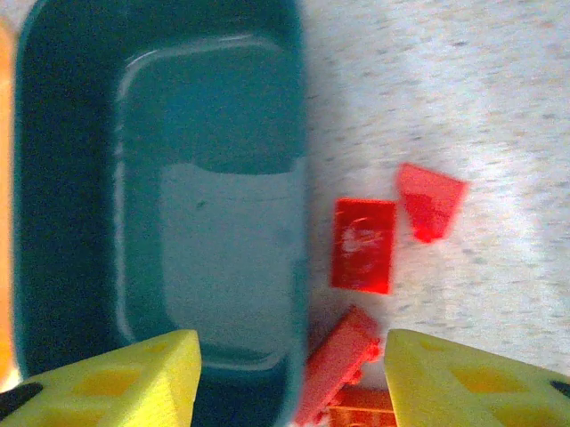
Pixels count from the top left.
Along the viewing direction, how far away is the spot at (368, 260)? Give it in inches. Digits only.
7.0
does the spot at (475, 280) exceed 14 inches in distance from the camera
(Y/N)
N
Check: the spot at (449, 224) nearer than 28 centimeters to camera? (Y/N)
Y
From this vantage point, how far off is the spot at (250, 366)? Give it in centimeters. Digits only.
21.3
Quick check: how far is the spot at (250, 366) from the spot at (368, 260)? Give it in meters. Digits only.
0.100
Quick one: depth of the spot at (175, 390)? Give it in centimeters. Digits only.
7.5
